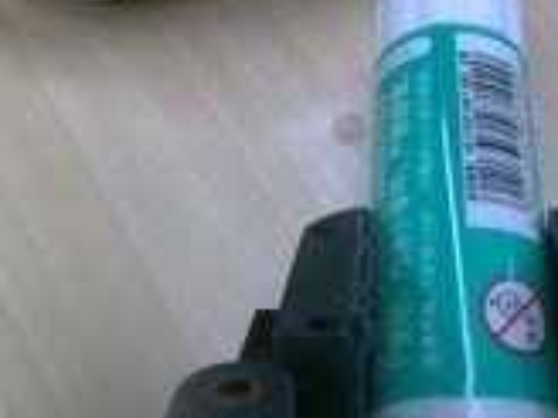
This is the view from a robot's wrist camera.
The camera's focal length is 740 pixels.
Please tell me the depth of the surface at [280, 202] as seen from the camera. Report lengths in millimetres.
134
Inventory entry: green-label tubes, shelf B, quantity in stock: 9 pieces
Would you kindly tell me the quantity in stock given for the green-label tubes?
The quantity in stock is 9 pieces.
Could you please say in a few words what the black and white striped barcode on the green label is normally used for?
Scanning to identify the product
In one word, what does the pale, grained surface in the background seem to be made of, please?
Wood
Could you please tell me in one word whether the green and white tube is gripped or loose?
Gripped
